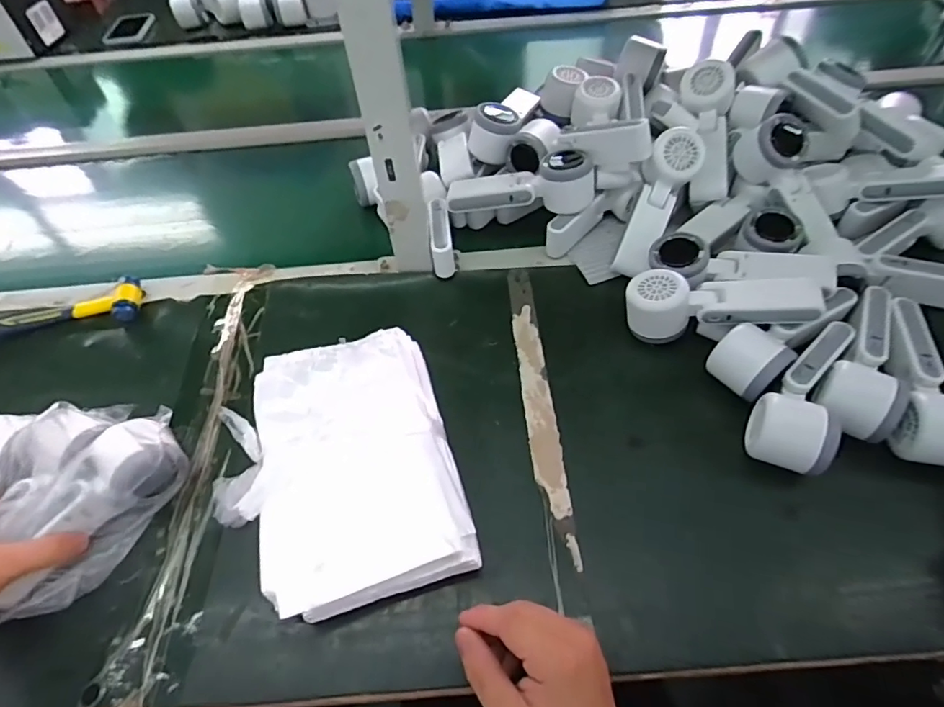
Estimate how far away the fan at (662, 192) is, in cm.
57.1
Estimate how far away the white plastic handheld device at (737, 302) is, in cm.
50.0
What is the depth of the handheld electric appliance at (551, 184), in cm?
59.1
